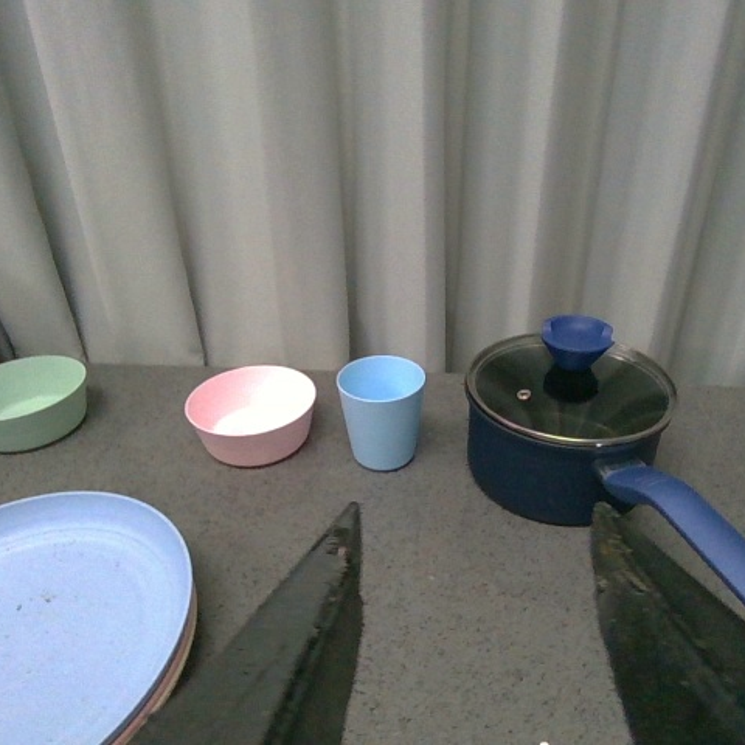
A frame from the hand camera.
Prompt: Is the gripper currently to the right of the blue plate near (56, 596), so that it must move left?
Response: Yes

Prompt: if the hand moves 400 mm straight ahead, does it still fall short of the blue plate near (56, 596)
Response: No

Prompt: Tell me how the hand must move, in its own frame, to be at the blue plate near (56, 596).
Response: 253 mm to the left, then 270 mm down, then 212 mm forward

